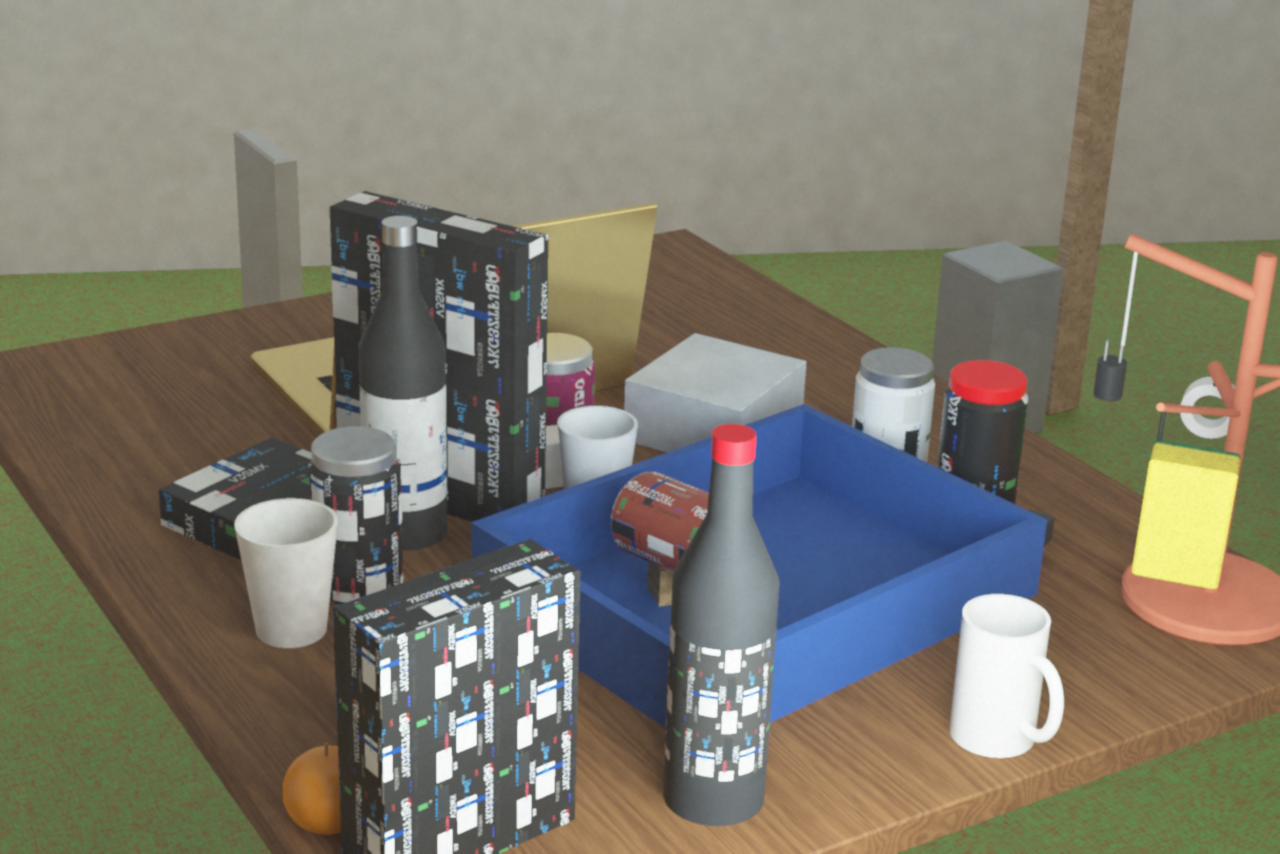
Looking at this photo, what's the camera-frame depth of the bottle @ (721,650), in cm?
Somewhere near 146 centimetres.
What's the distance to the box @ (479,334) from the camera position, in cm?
184 centimetres from the camera.
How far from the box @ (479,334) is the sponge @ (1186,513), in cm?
It's about 63 centimetres.
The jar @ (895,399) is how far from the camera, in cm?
The jar @ (895,399) sits about 196 centimetres away.
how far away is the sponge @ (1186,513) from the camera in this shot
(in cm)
Close to 159 centimetres.
